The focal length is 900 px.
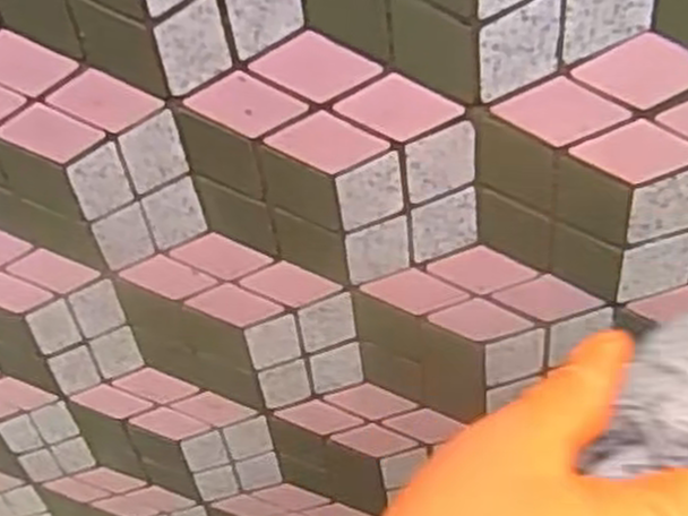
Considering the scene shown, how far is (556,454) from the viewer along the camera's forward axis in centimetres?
26.2

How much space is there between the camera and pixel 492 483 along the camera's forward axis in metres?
0.263

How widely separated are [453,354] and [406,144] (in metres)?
0.109

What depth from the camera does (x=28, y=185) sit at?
35.1 cm

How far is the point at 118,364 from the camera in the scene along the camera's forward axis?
42.2 centimetres

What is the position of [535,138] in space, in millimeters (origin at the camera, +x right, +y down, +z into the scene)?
(62, -39, 289)

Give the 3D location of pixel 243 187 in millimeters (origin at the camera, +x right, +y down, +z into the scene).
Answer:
(-36, -26, 330)

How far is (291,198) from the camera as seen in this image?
330mm

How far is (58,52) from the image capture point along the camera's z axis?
0.994 feet

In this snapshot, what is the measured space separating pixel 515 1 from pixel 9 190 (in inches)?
8.19

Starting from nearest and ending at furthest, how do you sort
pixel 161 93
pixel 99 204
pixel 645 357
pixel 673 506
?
pixel 673 506 → pixel 645 357 → pixel 161 93 → pixel 99 204

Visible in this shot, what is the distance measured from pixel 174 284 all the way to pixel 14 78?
104mm

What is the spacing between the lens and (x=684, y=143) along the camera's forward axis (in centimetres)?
27.8

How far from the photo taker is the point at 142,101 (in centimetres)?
31.0

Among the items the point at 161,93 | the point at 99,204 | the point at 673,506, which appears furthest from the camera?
the point at 99,204

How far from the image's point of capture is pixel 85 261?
377 mm

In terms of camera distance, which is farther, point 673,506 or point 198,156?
point 198,156

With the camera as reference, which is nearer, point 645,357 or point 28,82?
point 645,357

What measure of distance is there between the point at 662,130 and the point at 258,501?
305 millimetres

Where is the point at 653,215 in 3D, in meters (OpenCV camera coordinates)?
(0.105, -0.014, 0.301)

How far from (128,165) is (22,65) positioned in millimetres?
49

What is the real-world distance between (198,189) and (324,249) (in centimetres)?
5.2

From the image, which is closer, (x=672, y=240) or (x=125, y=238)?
(x=672, y=240)
